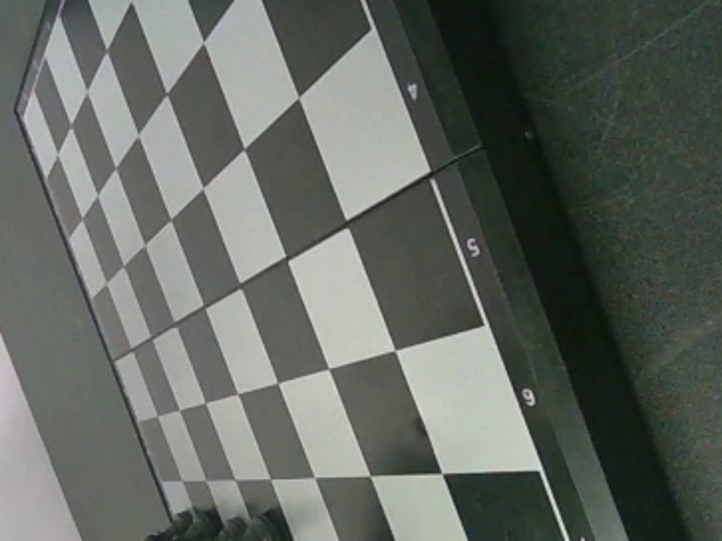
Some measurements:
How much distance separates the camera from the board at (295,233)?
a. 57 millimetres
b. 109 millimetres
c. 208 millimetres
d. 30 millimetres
c. 208 millimetres
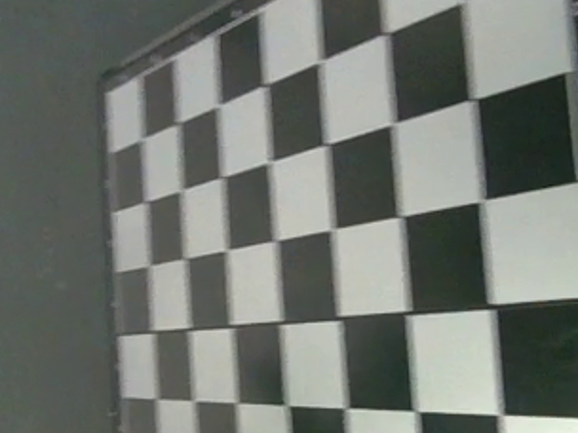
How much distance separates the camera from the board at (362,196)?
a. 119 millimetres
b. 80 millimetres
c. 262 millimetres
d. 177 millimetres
c. 262 millimetres
